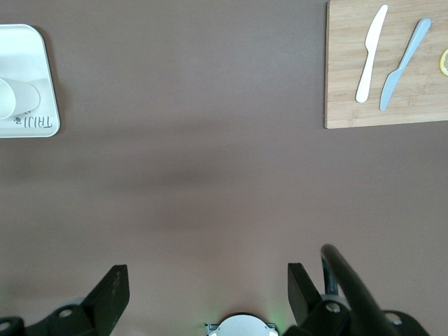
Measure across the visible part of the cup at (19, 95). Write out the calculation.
True size: about 6.3 cm
Edge pixels: (19, 81), (19, 113)
Apparent size = 113 - 81 = 32 px
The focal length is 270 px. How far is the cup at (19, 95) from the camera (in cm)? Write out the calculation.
Depth = focal length * true size / apparent size = 270 * 6.3 / 32 = 53.2 cm
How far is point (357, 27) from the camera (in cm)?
51.0
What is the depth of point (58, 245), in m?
0.668
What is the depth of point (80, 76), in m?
0.554
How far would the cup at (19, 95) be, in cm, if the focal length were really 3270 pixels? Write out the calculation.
Depth = focal length * true size / apparent size = 3270 * 6.3 / 32 = 643.8 cm
